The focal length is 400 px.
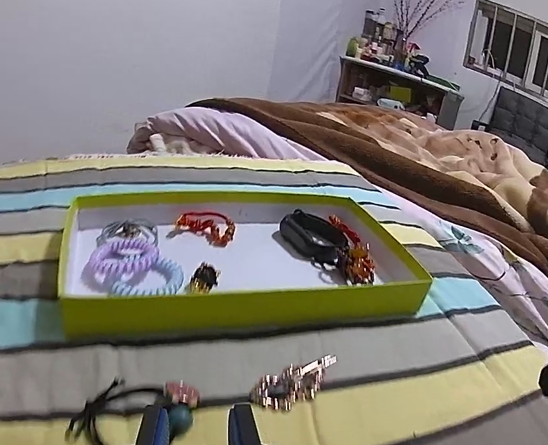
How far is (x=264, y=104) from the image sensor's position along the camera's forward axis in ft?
2.95

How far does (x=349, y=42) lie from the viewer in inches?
98.16

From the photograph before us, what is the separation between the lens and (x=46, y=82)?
3.765 ft

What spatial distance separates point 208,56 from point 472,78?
1797 mm

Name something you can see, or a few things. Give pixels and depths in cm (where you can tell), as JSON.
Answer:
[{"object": "lime-green tray", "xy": [246, 307], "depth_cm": 25.3}, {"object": "black band", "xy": [305, 234]}, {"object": "orange-red bracelet", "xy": [207, 228]}, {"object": "brown blanket", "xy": [502, 182], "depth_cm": 89.4}]

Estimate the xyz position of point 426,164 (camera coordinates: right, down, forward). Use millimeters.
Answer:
(380, -158, 952)

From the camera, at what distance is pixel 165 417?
100 millimetres

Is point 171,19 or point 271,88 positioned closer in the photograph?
point 171,19

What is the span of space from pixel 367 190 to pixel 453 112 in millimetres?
2260

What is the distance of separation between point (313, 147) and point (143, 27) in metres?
0.97

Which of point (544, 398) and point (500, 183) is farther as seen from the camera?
point (500, 183)

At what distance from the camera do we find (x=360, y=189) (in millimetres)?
555

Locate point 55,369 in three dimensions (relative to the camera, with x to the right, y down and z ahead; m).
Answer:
(-0.125, 0.082, 0.196)

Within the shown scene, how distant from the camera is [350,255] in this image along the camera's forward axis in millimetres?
336

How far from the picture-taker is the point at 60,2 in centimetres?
106.5

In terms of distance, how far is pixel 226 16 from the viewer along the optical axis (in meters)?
1.64

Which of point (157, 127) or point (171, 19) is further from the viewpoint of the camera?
point (171, 19)

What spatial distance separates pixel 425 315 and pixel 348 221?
142 millimetres
